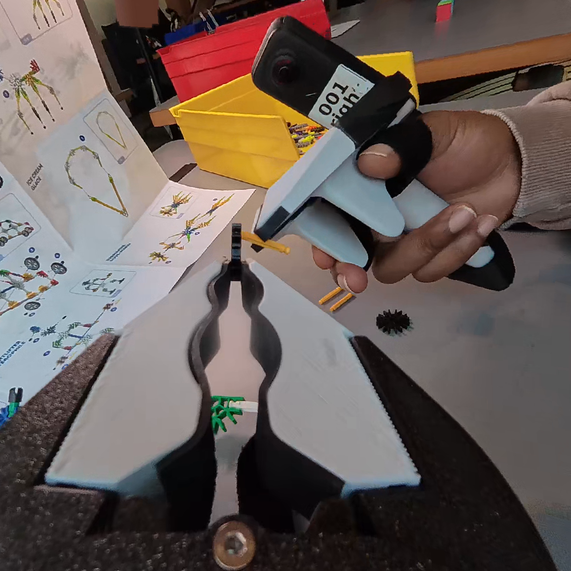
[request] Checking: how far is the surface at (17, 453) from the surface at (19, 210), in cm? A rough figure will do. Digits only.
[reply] 42
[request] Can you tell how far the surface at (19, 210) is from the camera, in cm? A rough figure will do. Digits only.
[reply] 39
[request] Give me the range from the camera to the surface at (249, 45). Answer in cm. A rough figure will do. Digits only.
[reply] 70
